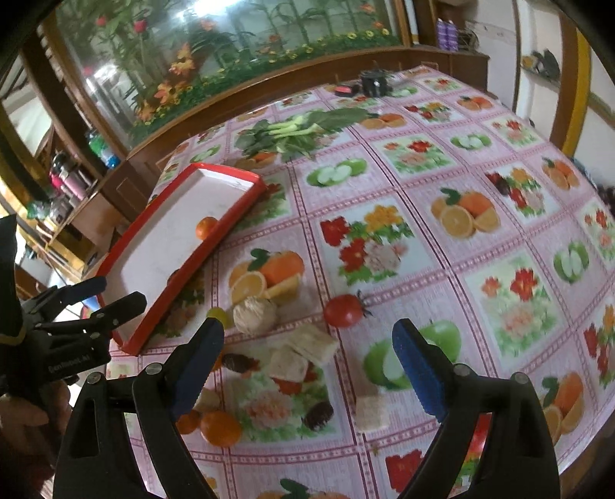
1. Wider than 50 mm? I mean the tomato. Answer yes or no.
no
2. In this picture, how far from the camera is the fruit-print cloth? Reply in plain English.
The fruit-print cloth sits about 251 mm away.
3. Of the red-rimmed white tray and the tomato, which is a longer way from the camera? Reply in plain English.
The red-rimmed white tray is deeper.
